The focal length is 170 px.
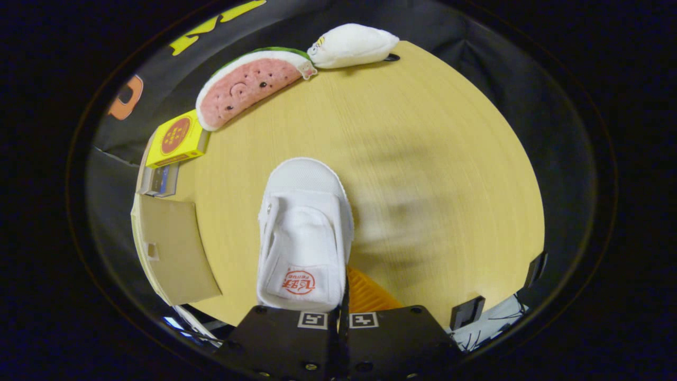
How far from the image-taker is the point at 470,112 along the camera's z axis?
20.1cm

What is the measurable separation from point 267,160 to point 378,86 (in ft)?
0.81

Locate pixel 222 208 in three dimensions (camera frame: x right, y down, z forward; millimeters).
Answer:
(-232, 33, 265)

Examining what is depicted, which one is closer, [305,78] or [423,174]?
[423,174]

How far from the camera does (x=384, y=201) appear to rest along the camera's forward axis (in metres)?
0.21

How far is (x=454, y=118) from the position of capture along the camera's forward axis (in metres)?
0.21

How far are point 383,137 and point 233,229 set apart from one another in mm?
303

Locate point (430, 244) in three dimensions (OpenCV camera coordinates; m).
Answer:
(0.109, 0.073, 0.186)

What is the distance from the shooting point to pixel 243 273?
23.4cm

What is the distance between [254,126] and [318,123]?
0.487ft

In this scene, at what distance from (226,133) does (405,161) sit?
15.38 inches

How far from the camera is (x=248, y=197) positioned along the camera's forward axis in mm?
255

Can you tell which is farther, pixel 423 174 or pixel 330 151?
pixel 330 151

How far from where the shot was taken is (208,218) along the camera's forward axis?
272 millimetres

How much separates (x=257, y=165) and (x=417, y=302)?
1.145 ft

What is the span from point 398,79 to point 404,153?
193mm

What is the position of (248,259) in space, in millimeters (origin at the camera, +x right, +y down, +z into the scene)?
(-160, 127, 236)

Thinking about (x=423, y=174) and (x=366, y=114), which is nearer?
(x=423, y=174)

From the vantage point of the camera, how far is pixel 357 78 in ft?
0.85

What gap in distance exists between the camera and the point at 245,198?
0.26 metres

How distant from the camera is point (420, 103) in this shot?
22.3cm
